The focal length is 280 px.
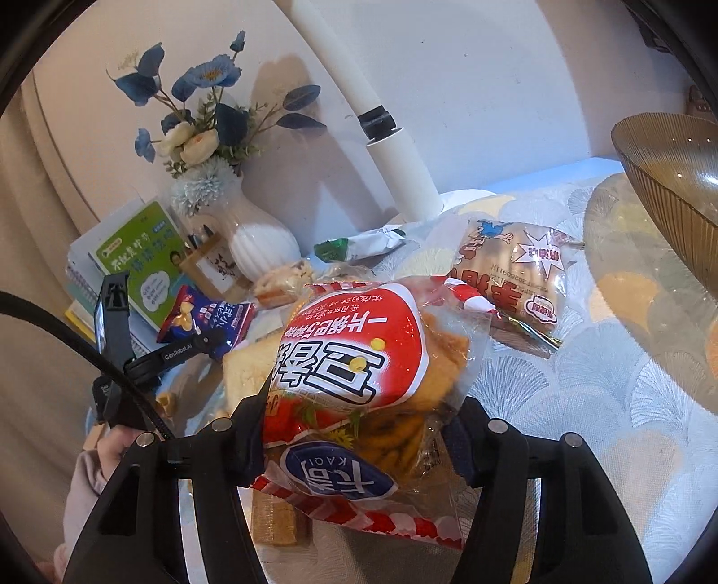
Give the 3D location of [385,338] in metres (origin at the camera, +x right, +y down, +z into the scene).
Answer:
(0.010, 0.013, 0.089)

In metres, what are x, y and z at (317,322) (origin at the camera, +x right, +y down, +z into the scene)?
(-0.014, 0.008, 0.102)

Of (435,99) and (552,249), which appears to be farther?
(435,99)

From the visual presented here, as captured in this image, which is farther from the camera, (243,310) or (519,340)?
(243,310)

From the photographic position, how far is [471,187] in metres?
0.315

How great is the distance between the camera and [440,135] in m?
0.279

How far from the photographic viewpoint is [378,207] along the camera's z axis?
0.369 m

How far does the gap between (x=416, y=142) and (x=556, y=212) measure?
0.638ft

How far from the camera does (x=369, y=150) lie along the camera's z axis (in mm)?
251

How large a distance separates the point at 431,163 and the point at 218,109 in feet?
0.880

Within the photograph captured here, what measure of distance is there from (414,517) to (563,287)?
140 mm

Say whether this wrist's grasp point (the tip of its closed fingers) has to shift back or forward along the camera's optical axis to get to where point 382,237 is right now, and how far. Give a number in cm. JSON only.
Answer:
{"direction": "forward", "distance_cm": 10.3}

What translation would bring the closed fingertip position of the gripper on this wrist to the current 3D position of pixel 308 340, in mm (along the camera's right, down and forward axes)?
(-18, -22, -33)

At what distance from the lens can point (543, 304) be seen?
0.118 meters

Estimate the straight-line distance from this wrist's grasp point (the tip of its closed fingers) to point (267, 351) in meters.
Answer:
0.067

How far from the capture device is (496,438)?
0.068 meters

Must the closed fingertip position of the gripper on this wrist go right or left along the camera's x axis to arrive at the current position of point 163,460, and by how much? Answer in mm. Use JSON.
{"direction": "left", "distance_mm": 63}

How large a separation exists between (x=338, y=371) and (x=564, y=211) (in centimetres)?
21.8

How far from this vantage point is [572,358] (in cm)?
10.8

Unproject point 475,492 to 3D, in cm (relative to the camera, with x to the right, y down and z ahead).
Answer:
(4.9, 7.9, 8.5)

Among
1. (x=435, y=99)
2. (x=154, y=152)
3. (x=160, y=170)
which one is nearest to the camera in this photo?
(x=435, y=99)

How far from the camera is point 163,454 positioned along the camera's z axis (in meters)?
0.063

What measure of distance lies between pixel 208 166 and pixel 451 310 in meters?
0.312

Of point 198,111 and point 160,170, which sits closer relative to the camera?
point 198,111

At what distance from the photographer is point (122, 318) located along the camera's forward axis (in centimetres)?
17.5

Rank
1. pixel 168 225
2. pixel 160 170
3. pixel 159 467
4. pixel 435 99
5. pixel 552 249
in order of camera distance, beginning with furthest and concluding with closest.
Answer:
pixel 168 225 → pixel 160 170 → pixel 435 99 → pixel 552 249 → pixel 159 467

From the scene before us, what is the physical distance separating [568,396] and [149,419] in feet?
0.944
